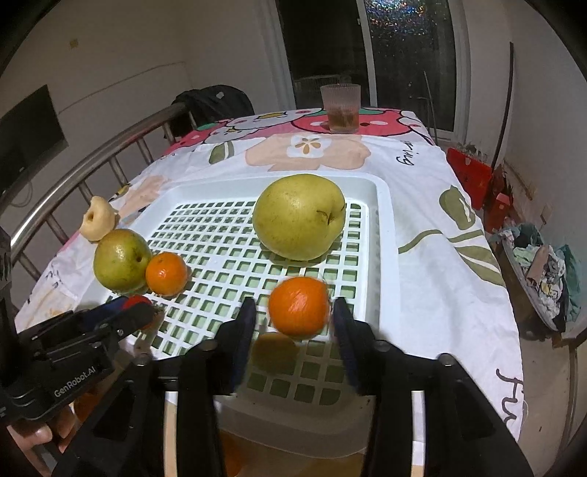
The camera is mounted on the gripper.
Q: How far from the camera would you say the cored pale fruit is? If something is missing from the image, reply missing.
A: 290 mm.
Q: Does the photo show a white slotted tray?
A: Yep.
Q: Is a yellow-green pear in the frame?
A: Yep.
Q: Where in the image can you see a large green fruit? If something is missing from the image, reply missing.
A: (121, 259)
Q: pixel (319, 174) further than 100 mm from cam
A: Yep.
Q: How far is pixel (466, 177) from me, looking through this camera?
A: 1152 mm.
